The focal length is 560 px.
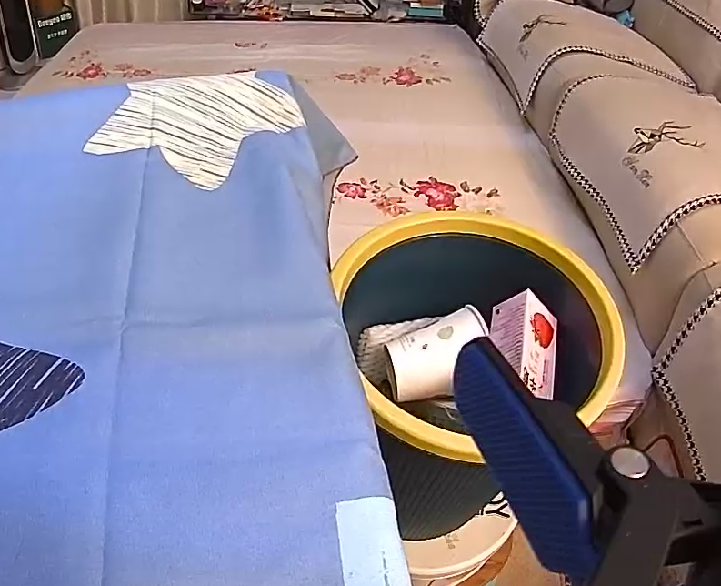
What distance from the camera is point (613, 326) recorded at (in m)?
0.39

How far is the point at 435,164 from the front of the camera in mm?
1394

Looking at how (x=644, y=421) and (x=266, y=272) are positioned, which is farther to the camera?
(x=644, y=421)

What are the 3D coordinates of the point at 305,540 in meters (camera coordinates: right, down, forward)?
(-0.018, 0.109, 0.229)

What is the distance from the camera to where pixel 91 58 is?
6.019 feet

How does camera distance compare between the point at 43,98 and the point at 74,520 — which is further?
the point at 43,98

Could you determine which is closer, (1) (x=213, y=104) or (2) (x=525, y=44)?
(1) (x=213, y=104)

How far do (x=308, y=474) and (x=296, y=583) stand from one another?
0.178 feet

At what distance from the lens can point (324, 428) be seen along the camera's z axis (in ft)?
0.89

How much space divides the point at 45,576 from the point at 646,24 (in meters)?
2.10

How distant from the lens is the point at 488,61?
1958 millimetres

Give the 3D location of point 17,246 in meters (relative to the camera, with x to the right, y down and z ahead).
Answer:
(-0.232, -0.026, 0.331)

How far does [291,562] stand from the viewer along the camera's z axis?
22.1 centimetres

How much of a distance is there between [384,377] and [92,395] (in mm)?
259

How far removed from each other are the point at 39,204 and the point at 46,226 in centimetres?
3.2

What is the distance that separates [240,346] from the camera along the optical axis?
0.983 ft

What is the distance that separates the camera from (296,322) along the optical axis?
1.036 ft

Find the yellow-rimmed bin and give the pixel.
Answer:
(478, 331)
